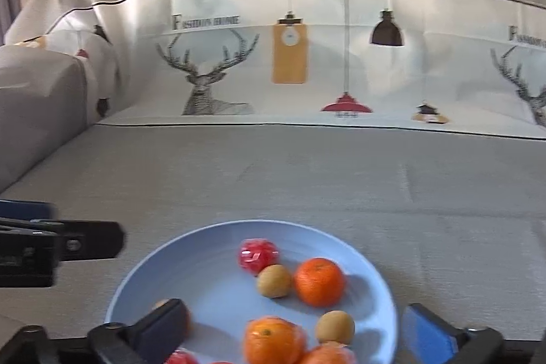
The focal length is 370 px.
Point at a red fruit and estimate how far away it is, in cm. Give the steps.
Location: (256, 253)
Opposite edges: (240, 247), (273, 264)
Apparent size = sqrt((273 - 240)**2 + (264 - 247)**2) = 37 px
Real size ~ 3.0 cm
Distance from the camera = focal length * real size / apparent size = 370 * 3.0 / 37 = 30.0 cm
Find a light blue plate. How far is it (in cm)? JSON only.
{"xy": [195, 267], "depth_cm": 29.9}
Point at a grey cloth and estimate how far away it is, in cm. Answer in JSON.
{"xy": [518, 237], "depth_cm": 32.7}
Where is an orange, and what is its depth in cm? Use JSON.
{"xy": [273, 345], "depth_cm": 20.5}
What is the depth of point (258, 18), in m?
0.578
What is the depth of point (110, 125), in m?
0.569
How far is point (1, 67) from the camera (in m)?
0.394
